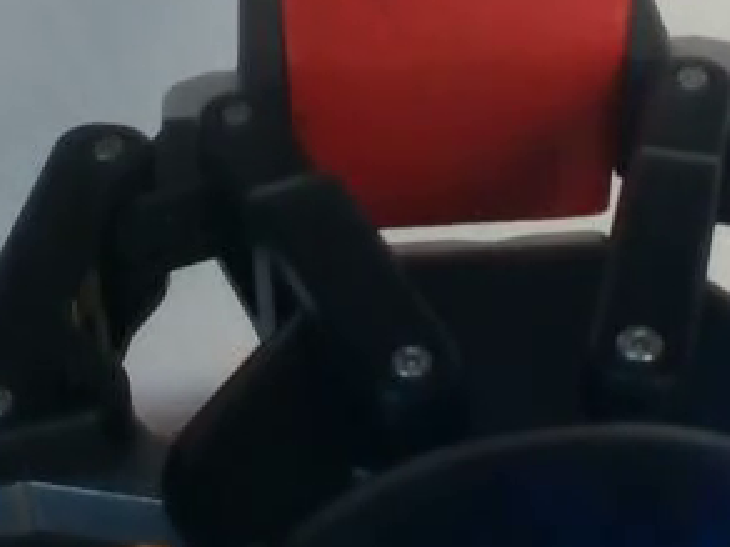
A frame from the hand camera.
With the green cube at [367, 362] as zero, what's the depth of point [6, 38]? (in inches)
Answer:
I can't see the green cube here.
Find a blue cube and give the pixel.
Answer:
I don't see any blue cube in this image.
how far apart point [21, 133] and point [26, 66]
(in inches)
Answer:
approx 0.9 inches
